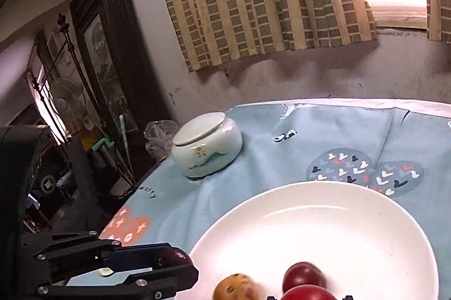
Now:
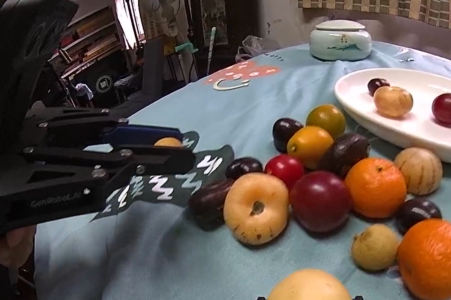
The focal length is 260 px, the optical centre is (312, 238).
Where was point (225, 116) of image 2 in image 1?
out of view
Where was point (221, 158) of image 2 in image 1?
out of view
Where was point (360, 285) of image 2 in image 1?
out of view
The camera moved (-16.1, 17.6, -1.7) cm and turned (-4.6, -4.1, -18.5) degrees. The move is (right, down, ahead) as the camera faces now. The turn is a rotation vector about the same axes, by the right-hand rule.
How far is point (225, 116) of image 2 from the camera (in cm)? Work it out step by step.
In image 1: out of view, so can't triangulate
Depth by eye ≈ 29.5 cm
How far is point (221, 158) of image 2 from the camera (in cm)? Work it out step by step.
In image 1: out of view, so can't triangulate
Depth by eye ≈ 23.1 cm
